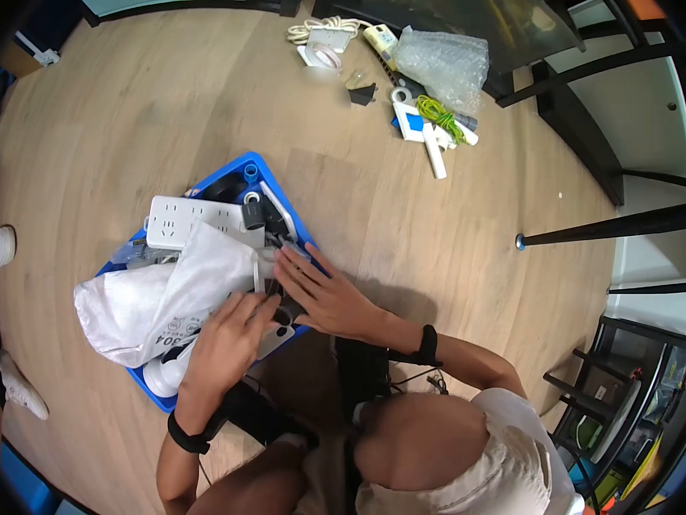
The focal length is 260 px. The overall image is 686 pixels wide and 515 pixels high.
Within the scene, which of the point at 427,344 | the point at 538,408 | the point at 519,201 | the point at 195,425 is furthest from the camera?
the point at 538,408

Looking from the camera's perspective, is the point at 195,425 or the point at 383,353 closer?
the point at 195,425

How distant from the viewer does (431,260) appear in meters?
0.56

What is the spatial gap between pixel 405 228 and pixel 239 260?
1.130 ft

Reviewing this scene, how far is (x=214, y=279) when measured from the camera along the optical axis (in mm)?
321

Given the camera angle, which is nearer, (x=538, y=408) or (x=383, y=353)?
(x=383, y=353)

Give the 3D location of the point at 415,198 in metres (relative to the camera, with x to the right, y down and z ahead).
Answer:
(0.153, -0.125, 0.537)

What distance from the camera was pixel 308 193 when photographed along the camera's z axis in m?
0.48

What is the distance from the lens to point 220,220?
36.1 centimetres

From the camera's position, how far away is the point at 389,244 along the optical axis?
1.741 feet

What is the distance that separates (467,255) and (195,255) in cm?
57.1

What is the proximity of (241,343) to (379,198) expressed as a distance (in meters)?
0.38

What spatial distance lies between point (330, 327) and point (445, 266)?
0.34 meters

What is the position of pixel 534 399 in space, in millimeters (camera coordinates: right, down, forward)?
(825, 610, 783)

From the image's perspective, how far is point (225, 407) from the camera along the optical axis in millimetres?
429

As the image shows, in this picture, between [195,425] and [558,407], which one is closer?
[195,425]

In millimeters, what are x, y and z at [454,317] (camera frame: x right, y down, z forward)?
(272, 145, 590)

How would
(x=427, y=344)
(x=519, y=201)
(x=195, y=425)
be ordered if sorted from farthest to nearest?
(x=519, y=201) > (x=427, y=344) > (x=195, y=425)

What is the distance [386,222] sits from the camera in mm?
526

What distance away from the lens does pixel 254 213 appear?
0.36m

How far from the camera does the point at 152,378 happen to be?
34.8cm

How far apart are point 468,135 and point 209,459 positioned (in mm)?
1030

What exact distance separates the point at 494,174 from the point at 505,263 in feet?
0.80
